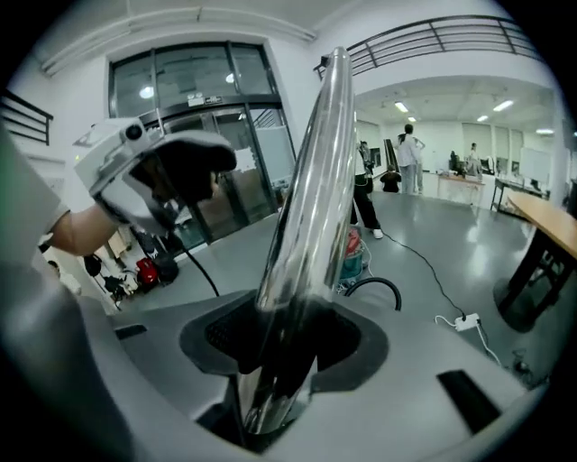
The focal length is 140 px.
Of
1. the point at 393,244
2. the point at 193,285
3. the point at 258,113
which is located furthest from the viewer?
the point at 258,113

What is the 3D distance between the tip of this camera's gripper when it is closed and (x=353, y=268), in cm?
110.4

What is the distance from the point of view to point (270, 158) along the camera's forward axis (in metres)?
2.959

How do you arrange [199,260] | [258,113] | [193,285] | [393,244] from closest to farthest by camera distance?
[393,244]
[193,285]
[199,260]
[258,113]

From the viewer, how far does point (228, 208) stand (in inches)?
106.22

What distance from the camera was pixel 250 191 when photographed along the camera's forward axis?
2.860m

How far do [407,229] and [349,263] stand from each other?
1269mm

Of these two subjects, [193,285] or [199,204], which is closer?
[193,285]

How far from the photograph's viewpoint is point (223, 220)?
8.863 feet

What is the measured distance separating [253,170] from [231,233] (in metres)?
1.433

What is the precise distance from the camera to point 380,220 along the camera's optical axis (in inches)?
72.63

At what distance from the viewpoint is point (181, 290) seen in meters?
1.514

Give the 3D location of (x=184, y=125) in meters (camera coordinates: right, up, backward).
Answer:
(-1.797, 1.802, -1.792)

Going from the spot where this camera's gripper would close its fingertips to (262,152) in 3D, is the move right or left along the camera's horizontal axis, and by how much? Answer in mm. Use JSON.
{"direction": "left", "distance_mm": 476}

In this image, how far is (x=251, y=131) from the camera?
98.03 inches

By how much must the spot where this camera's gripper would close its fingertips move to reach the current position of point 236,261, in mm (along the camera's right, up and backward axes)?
(-678, -453, -1764)

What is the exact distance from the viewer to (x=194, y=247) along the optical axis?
2464 mm

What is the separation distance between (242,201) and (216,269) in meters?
1.542

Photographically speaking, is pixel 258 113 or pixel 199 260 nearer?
pixel 199 260

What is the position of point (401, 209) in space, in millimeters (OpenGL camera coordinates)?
(2057, 285, -1956)

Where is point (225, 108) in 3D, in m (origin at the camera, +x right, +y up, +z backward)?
(-1.155, 2.319, -2.082)

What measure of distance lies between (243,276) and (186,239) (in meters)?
1.750

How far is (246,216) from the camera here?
2957 millimetres

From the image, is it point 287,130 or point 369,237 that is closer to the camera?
point 369,237

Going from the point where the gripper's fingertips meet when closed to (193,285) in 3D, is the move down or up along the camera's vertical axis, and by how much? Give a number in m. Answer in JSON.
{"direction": "down", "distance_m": 0.751}

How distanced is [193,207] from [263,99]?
2.779 meters

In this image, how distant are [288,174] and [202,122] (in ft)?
7.282
